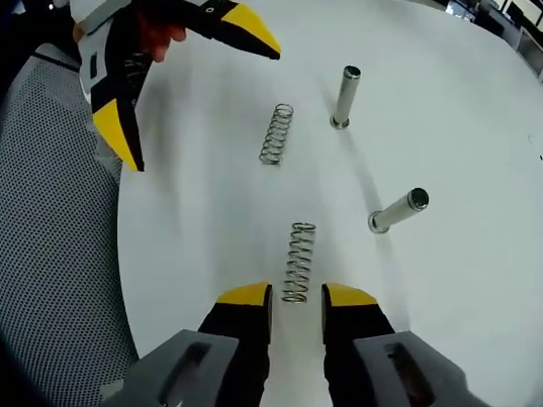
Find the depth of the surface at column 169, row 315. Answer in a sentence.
In camera coordinates, the surface at column 169, row 315 has a depth of 13.3 cm.
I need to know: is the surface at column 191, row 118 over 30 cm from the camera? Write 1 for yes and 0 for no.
0
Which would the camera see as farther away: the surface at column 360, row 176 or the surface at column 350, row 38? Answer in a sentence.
Between the surface at column 360, row 176 and the surface at column 350, row 38, the one lying at greater depth is the surface at column 350, row 38.
